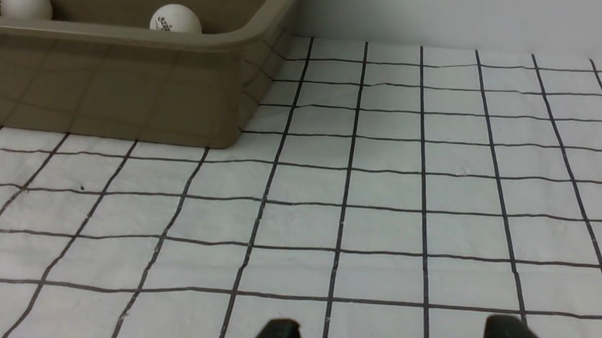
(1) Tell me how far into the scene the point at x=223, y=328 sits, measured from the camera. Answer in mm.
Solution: 324
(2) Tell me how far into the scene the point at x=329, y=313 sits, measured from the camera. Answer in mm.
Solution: 329
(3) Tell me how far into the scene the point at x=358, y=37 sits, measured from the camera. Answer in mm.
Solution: 599
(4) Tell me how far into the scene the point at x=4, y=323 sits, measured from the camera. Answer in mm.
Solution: 336
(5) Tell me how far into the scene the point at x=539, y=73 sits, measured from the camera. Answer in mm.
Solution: 538
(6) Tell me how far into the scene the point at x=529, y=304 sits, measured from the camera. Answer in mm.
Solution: 326
